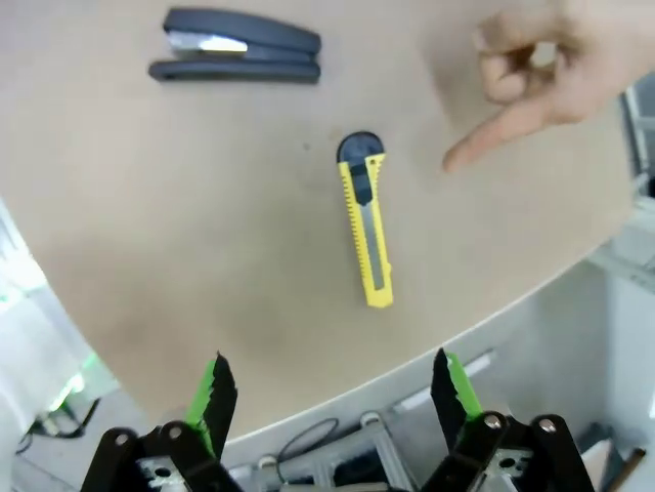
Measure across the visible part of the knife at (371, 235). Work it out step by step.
Physical size ≈ 14.6 cm
Edge pixels: (357, 133), (382, 307)
Size in the image = √((382 − 357)² + (307 − 133)²) = 176 px
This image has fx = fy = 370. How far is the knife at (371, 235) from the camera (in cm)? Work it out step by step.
Depth = focal length × physical size ÷ size in the image = 370 × 14.6 ÷ 176 = 30.7 cm
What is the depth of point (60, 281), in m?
0.27
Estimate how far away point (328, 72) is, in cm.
25.9
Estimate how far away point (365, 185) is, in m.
0.28
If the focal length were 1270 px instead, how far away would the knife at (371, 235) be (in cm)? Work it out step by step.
Depth = focal length × physical size ÷ size in the image = 1270 × 14.6 ÷ 176 = 105.4 cm
